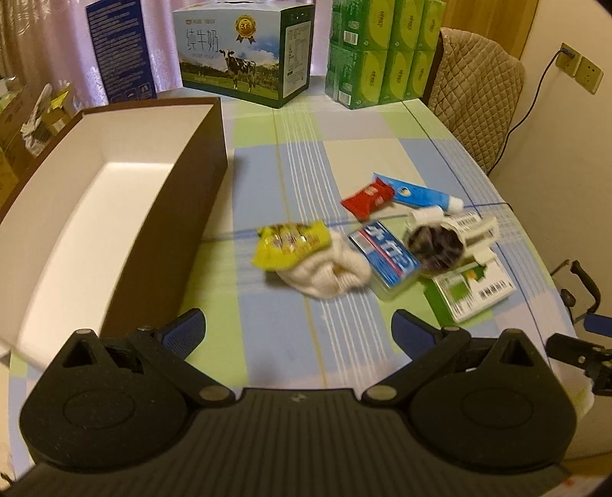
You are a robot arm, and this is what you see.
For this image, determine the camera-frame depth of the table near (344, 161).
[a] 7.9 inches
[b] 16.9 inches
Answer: [b]
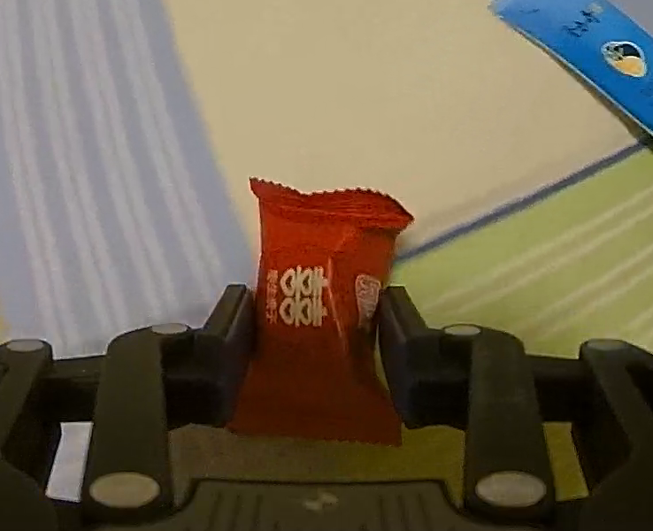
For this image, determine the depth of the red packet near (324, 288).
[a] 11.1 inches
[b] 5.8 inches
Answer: [b]
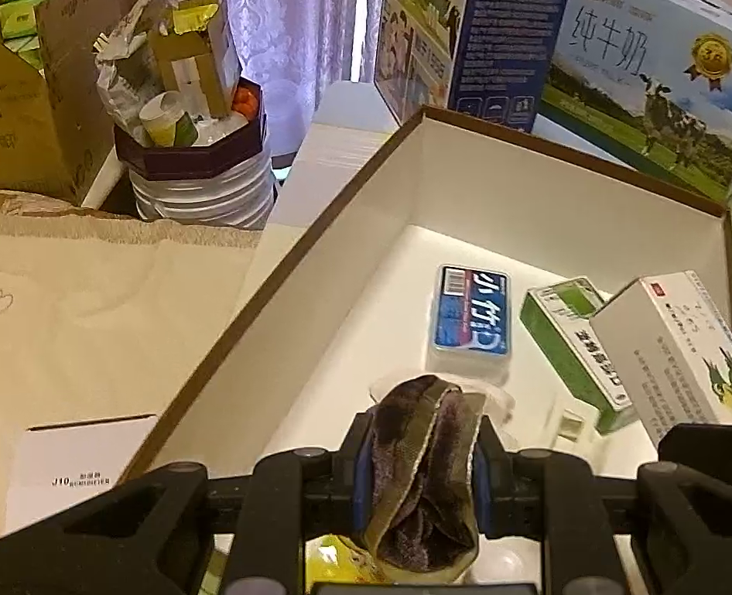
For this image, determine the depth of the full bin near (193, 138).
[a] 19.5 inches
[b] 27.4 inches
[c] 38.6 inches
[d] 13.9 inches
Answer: [c]
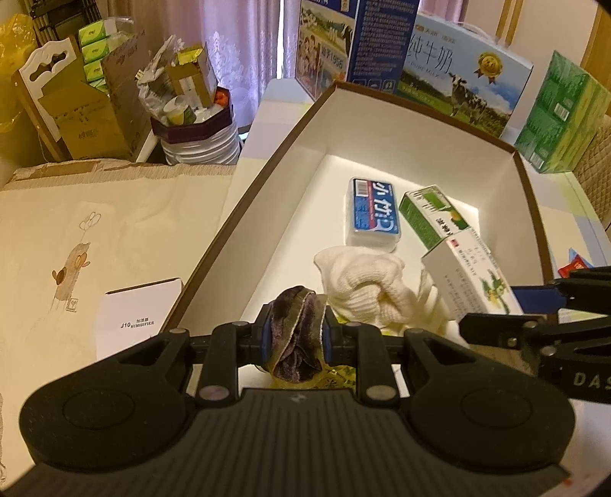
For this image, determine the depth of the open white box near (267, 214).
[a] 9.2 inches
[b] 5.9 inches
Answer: [a]
